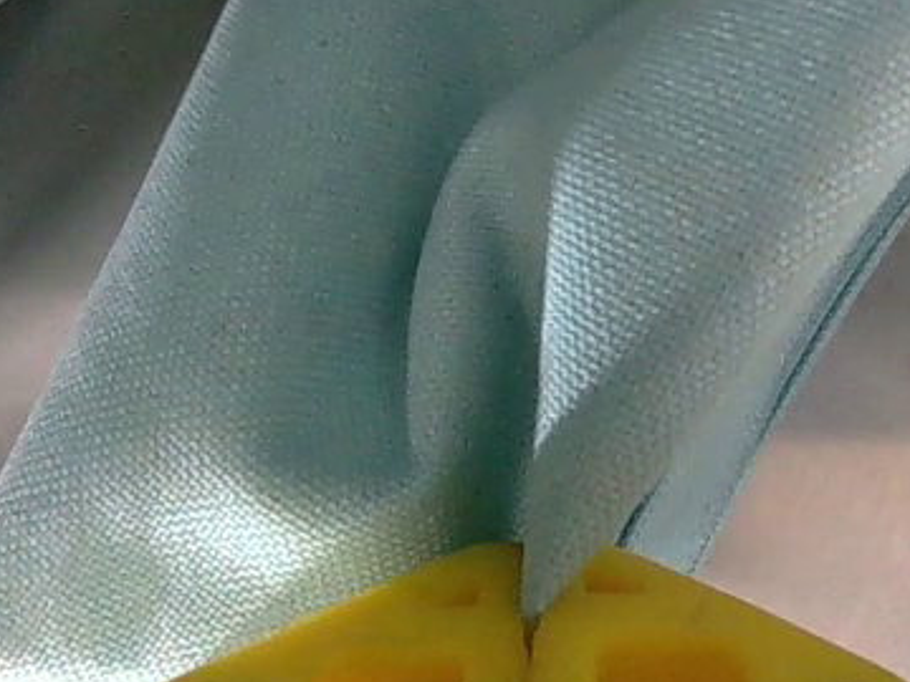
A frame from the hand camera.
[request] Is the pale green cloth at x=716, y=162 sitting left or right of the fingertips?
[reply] The pale green cloth at x=716, y=162? right.
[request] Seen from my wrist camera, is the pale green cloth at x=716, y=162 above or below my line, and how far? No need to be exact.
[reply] Approximately 0.04m up.
